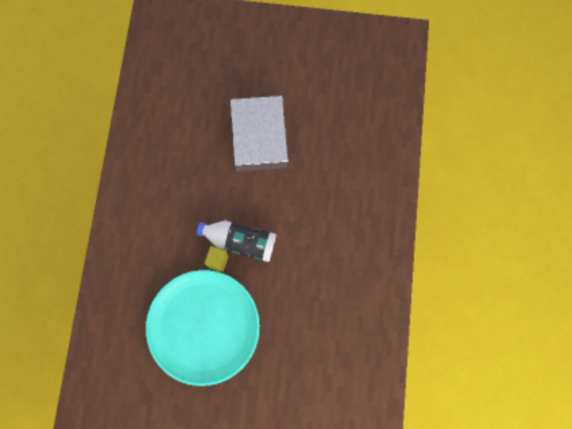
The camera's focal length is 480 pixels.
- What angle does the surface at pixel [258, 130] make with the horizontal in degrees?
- about 0 degrees
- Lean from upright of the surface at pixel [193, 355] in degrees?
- about 90 degrees
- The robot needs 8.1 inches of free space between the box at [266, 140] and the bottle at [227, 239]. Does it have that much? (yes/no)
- no
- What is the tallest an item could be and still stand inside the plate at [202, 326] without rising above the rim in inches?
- about 0.9 inches
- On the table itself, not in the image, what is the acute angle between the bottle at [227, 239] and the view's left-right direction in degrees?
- about 14 degrees
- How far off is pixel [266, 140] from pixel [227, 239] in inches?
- about 10.4 inches
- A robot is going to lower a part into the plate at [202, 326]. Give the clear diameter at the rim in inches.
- about 10.0 inches
